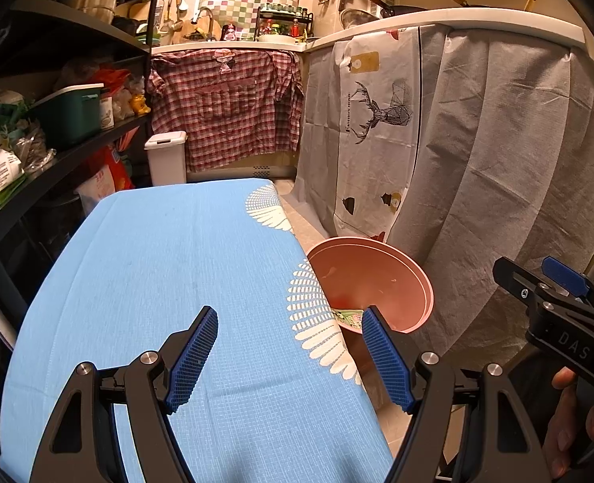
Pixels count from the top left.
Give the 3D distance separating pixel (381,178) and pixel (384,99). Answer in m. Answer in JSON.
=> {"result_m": 0.216}
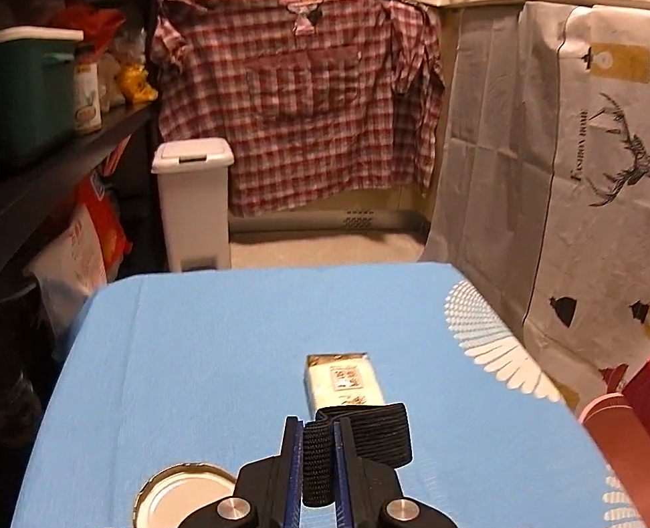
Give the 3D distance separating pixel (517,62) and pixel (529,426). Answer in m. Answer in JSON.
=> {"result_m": 0.782}
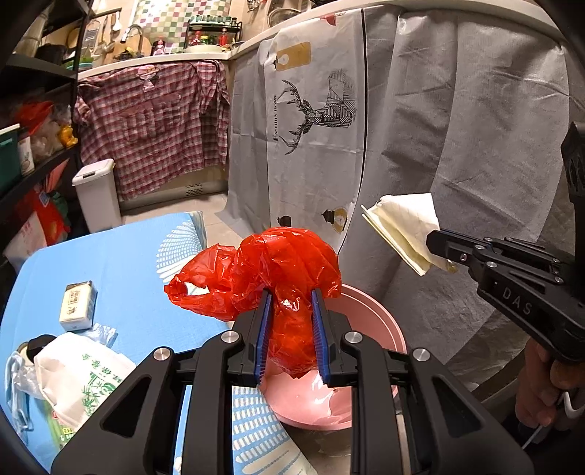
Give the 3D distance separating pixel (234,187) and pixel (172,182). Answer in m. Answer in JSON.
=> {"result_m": 0.400}
